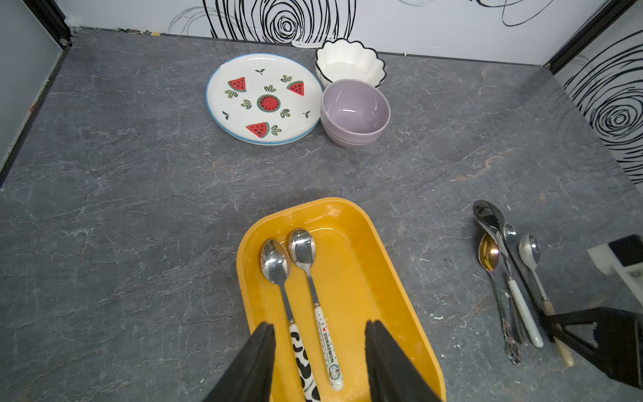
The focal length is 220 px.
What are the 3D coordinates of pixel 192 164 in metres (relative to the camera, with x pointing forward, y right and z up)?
(0.349, -0.197, 0.056)

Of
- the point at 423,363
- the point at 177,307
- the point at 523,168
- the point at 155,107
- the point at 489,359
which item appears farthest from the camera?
the point at 523,168

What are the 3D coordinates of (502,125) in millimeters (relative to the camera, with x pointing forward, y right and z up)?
(496, 405, 161)

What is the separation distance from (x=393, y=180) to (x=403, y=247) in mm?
112

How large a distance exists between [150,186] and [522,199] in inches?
24.86

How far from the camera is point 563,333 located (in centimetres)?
30.0

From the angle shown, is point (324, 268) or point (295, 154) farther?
point (295, 154)

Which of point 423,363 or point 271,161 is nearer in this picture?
point 423,363

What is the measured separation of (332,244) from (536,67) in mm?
759

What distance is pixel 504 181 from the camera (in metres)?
0.43

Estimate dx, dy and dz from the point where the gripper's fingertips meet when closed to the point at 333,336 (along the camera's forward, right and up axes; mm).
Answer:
(183, 18, -104)

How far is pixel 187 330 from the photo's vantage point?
26.3cm

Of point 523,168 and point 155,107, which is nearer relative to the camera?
point 155,107

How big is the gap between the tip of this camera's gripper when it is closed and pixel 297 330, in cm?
19.9

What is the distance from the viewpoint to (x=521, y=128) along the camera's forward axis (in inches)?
19.72

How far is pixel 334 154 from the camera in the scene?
0.40 m

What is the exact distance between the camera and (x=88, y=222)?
295mm

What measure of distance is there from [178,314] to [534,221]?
578 mm

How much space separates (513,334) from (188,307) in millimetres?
438

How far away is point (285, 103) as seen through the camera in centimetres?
41.6

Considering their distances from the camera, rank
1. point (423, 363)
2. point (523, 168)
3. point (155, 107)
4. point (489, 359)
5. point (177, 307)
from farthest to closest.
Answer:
point (523, 168)
point (155, 107)
point (489, 359)
point (177, 307)
point (423, 363)

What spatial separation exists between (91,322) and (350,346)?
0.30 m

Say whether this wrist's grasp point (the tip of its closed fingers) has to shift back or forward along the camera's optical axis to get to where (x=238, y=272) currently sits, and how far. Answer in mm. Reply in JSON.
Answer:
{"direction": "forward", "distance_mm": 139}

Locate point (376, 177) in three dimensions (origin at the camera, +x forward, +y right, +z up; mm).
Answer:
(390, 99, 42)

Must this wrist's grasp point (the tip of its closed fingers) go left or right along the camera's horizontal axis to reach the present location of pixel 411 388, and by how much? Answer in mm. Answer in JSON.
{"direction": "right", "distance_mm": 24}

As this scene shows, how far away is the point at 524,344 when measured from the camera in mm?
313

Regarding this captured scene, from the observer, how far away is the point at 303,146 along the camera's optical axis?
0.39 meters
